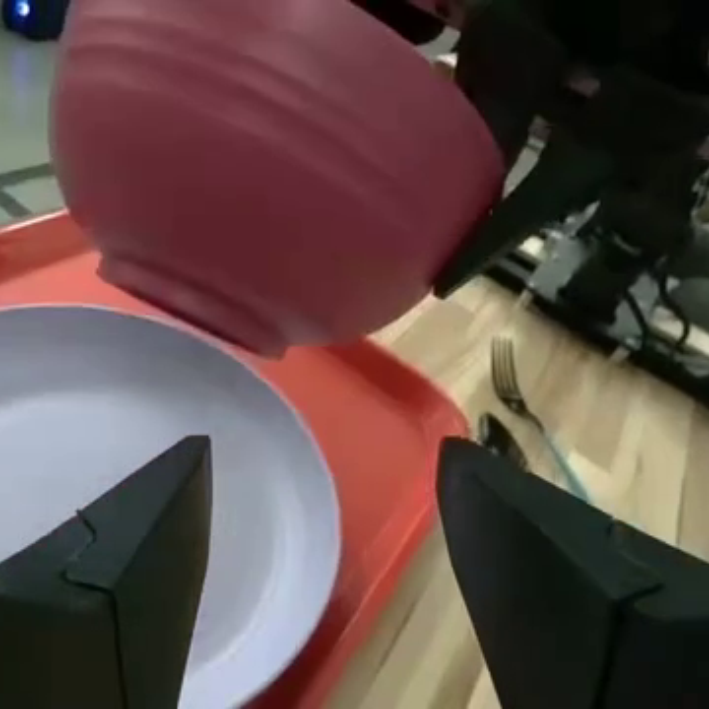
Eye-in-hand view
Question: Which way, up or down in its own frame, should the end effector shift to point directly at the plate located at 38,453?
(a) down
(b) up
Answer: (a)

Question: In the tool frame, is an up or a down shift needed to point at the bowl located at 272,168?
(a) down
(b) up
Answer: (b)

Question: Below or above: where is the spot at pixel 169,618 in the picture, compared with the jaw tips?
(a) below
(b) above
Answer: (a)

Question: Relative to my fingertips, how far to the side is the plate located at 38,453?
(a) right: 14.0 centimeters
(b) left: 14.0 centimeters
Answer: (b)

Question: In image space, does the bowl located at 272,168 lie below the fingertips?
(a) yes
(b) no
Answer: (b)

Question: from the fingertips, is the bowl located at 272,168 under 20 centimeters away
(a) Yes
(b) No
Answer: (a)

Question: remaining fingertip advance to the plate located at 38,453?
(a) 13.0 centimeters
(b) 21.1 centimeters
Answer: (b)

